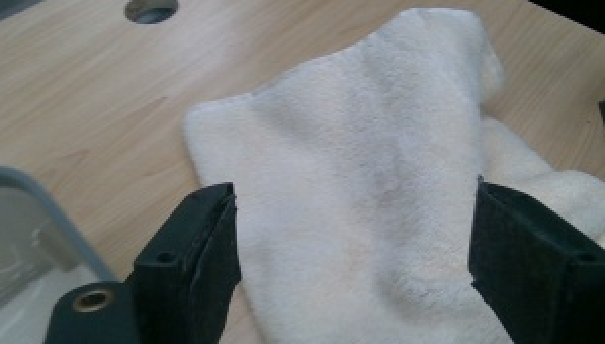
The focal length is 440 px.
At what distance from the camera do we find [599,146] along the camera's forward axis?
0.316 m

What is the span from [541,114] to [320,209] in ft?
0.624

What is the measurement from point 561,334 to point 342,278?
0.640 feet

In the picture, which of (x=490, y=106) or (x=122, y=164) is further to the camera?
(x=490, y=106)

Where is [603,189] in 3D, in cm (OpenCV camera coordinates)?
(17.9, 1.0, 25.6)

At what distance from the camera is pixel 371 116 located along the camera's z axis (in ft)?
1.004

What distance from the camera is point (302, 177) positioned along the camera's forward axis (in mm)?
303

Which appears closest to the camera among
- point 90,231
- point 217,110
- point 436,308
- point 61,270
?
point 436,308

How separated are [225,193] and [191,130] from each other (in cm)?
24.3

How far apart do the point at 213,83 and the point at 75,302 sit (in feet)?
1.005

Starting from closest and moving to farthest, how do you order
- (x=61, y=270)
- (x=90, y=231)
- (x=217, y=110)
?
(x=61, y=270) → (x=90, y=231) → (x=217, y=110)

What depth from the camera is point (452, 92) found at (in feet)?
0.924

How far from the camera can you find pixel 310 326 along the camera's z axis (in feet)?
0.783

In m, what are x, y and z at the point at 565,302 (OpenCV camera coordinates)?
(0.042, 0.021, 0.068)

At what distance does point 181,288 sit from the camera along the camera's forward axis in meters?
0.070

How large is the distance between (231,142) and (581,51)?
30.8cm

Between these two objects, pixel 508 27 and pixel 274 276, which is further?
pixel 508 27

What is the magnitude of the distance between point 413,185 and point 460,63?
3.64 inches

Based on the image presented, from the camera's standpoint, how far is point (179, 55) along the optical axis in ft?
1.232

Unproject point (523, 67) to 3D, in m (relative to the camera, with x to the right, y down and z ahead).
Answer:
(0.184, -0.087, 0.365)

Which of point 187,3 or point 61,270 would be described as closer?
point 61,270

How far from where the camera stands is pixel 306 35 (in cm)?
38.9

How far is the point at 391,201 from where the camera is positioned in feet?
0.916
